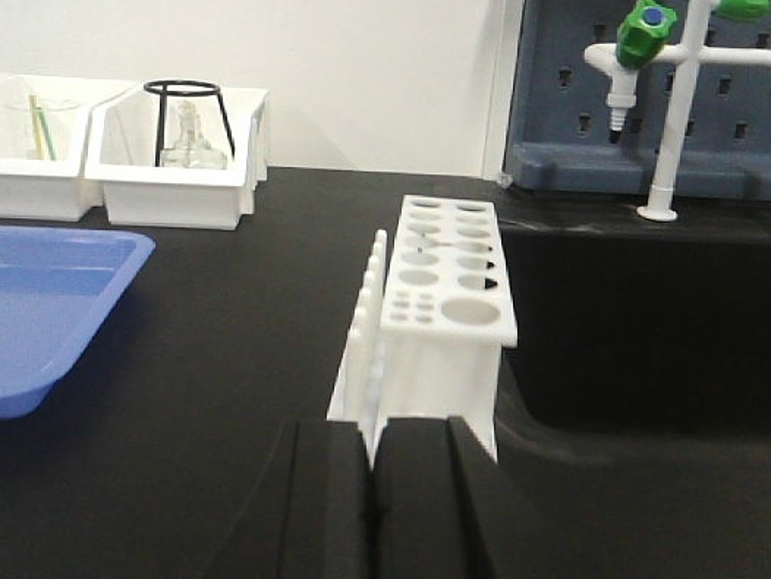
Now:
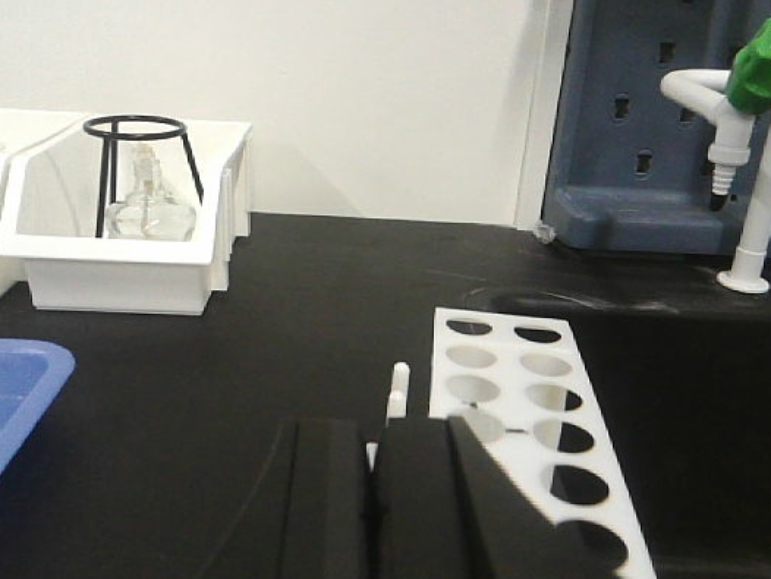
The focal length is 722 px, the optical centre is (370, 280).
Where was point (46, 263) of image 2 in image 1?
[121, 185]
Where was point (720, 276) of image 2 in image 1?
[639, 209]
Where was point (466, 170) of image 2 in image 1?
[442, 131]
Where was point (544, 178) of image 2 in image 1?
[505, 137]
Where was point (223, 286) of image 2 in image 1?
[250, 211]
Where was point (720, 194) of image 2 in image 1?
[615, 130]
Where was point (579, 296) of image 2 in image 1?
[525, 222]
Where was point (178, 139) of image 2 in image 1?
[214, 98]
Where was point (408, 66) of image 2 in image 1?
[394, 45]
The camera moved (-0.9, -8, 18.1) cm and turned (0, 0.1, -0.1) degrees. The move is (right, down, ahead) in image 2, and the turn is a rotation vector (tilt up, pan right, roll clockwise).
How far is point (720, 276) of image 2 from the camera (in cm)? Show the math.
Same point in image 1: (639, 209)
Lens distortion: small
With the camera's turn undone = (639, 209) rotated by (0, -0.1, 0.1) degrees = (638, 210)
Shift in x = 638 - 720 = -82 px
Pixels from centre = 638 - 370 = 268 px
Depth = (focal length × move right - pixels from centre × move ahead) / shift = (722 × (-0.9) - 268 × 18.1) / (-82) = (-649.8 - 4850.8) / (-82) = -5500.6 / (-82) = 67.1 cm
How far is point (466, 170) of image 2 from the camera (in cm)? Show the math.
Same point in image 1: (442, 131)
Lens distortion: small
With the camera's turn undone = (442, 131) rotated by (0, -0.1, 0.1) degrees = (441, 131)
Shift in y = 131 - 170 = -39 px
Pixels from centre = 131 - 280 = -149 px
Depth = (focal length × move down - pixels from centre × move ahead) / shift = (722 × (-8) - (-149) × 18.1) / (-39) = (-5776 - (-2696.9)) / (-39) = -3079.1 / (-39) = 79.0 cm
